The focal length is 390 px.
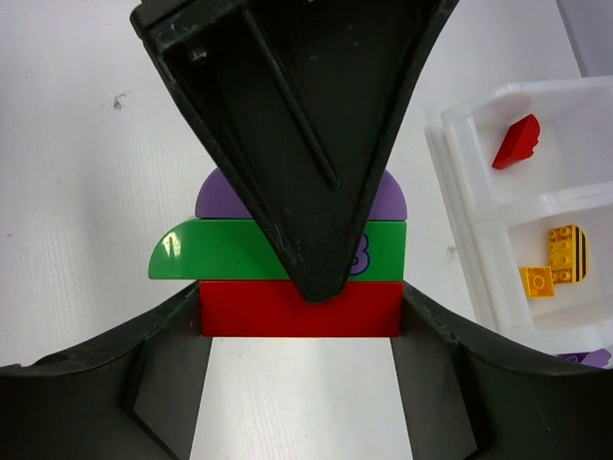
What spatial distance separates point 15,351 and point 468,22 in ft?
1.90

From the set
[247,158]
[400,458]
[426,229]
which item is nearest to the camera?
[247,158]

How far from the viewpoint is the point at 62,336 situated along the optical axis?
0.31m

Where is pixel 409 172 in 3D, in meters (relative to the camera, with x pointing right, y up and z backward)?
(0.108, 0.061, -0.416)

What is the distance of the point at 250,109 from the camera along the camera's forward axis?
0.317 ft

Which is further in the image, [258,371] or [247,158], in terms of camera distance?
[258,371]

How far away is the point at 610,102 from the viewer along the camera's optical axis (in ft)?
1.34

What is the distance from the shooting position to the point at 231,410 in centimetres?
32.6

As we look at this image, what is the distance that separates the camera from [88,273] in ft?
1.05

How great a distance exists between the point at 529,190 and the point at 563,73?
17.9 centimetres

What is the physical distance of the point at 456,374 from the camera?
0.08 metres

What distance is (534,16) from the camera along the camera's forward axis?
0.51 metres

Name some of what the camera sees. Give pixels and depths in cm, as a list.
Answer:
- green brick (235,253): 11.9 cm
- red bin (568,105): 43.7 cm
- red brick (299,308): 12.2 cm

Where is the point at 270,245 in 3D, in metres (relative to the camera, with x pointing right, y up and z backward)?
(-0.011, -0.005, -0.119)

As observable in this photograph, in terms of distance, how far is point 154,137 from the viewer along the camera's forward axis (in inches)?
14.04

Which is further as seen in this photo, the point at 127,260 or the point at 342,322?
the point at 127,260

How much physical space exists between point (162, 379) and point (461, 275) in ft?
1.21

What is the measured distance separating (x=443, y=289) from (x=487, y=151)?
168 mm
